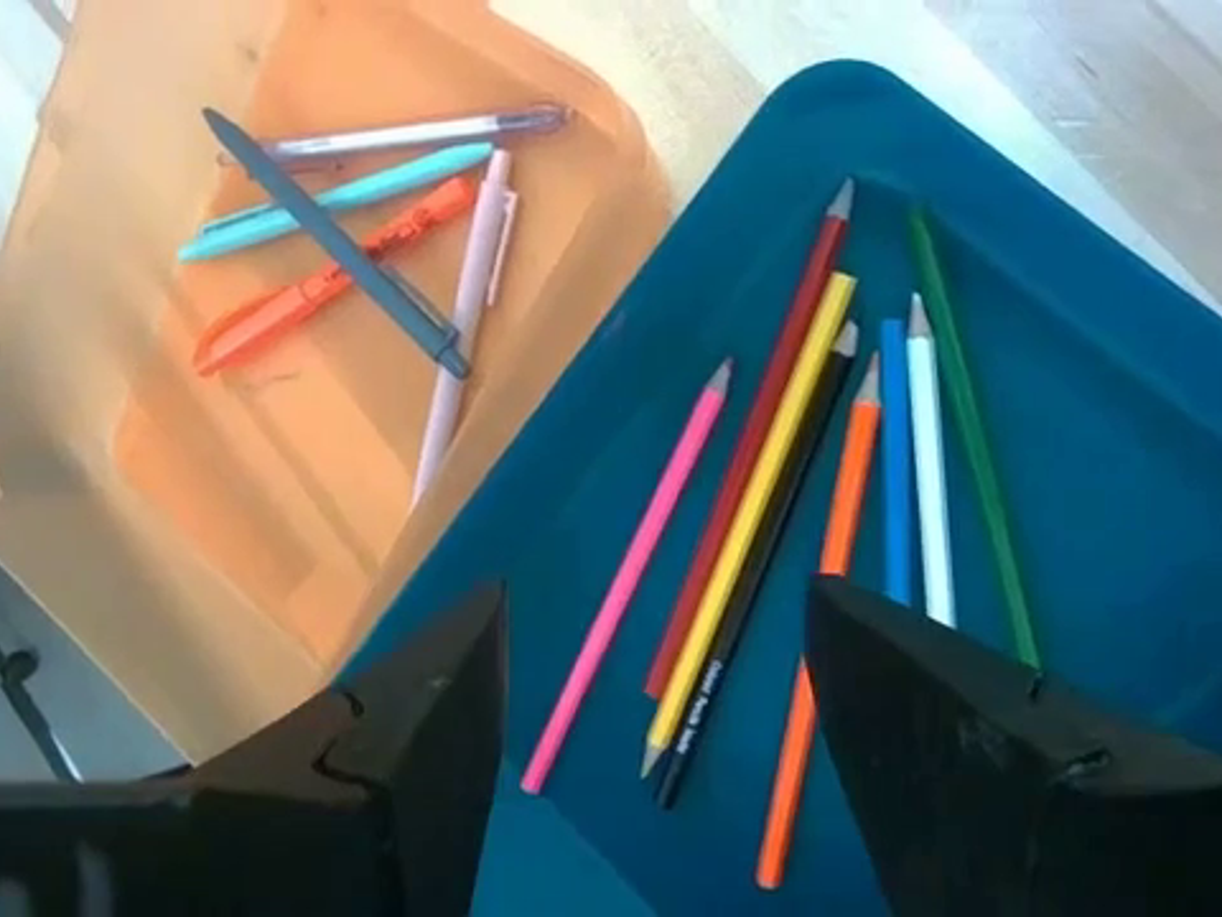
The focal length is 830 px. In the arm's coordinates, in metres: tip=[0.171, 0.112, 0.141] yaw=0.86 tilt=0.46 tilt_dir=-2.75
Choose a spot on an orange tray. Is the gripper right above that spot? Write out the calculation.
Orange tray: pixel (182, 500)
Going straight down, the gripper lands at: (814, 454)
Error right in the image ~ -0.265 m
Error up in the image ~ -0.038 m
Image right, in the arm's axes = (cos(yaw), sin(yaw)) = (cos(0.86), sin(0.86)) = (0.652, 0.758)
Image up, in the arm's axes = (-sin(yaw), cos(yaw)) = (-0.758, 0.652)
Move = error right * image right + error up * image up = -0.265 * (0.652, 0.758) + (-0.038) * (-0.758, 0.652) = (-0.144, -0.226) m
Target = tip + move = (0.171, 0.112) + (-0.144, -0.226) = (0.027, -0.114) m
Length of the move = sqrt((-0.144)**2 + (-0.226)**2) = 0.268 m
Lined up (within 0.02 m)? 0.268 >= 0.02, so no
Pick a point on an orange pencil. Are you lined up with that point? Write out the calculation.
Orange pencil: pixel (866, 403)
Going straight down, the gripper lands at: (814, 454)
Error right in the image ~ 0.015 m
Error up in the image ~ 0.015 m
Image right, in the arm's axes = (cos(yaw), sin(yaw)) = (cos(0.86), sin(0.86)) = (0.652, 0.758)
Image up, in the arm's axes = (-sin(yaw), cos(yaw)) = (-0.758, 0.652)
Move = error right * image right + error up * image up = 0.015 * (0.652, 0.758) + 0.015 * (-0.758, 0.652) = (-0.002, 0.021) m
Target = tip + move = (0.171, 0.112) + (-0.002, 0.021) = (0.169, 0.133) m
Length of the move = sqrt((-0.002)**2 + 0.021**2) = 0.021 m
Lined up (within 0.02 m)? 0.021 >= 0.02, so no
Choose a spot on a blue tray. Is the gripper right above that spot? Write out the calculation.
Blue tray: pixel (1195, 472)
Going straight down, the gripper lands at: (814, 454)
Error right in the image ~ 0.096 m
Error up in the image ~ 0.000 m
Image right, in the arm's axes = (cos(yaw), sin(yaw)) = (cos(0.86), sin(0.86)) = (0.652, 0.758)
Image up, in the arm's axes = (-sin(yaw), cos(yaw)) = (-0.758, 0.652)
Move = error right * image right + error up * image up = 0.096 * (0.652, 0.758) + 0.000 * (-0.758, 0.652) = (0.063, 0.073) m
Target = tip + move = (0.171, 0.112) + (0.063, 0.073) = (0.234, 0.185) m
Length of the move = sqrt(0.063**2 + 0.073**2) = 0.096 m
Lined up (within 0.02 m)? 0.096 >= 0.02, so no
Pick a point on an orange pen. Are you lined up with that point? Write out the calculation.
Orange pen: pixel (250, 327)
Going straight down, the gripper lands at: (814, 454)
Error right in the image ~ -0.219 m
Error up in the image ~ 0.036 m
Image right, in the arm's axes = (cos(yaw), sin(yaw)) = (cos(0.86), sin(0.86)) = (0.652, 0.758)
Image up, in the arm's axes = (-sin(yaw), cos(yaw)) = (-0.758, 0.652)
Move = error right * image right + error up * image up = -0.219 * (0.652, 0.758) + 0.036 * (-0.758, 0.652) = (-0.170, -0.143) m
Target = tip + move = (0.171, 0.112) + (-0.170, -0.143) = (0.001, -0.031) m
Length of the move = sqrt((-0.170)**2 + (-0.143)**2) = 0.222 m
Lined up (within 0.02 m)? 0.222 >= 0.02, so no
